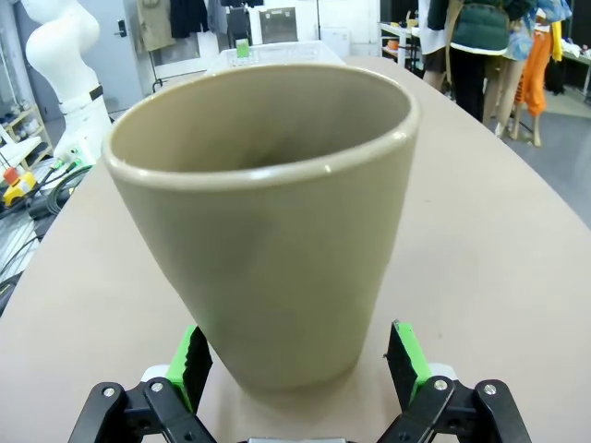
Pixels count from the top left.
point (x=74, y=211) camera distance ... 34 centimetres.
distance to point (x=43, y=347) minus distance to point (x=187, y=225) ... 14 centimetres.
camera depth of point (x=403, y=17) ... 332 centimetres.
point (x=186, y=97) depth (from camera) ... 11 centimetres.
point (x=121, y=53) to point (x=403, y=17) dist ... 325 centimetres.
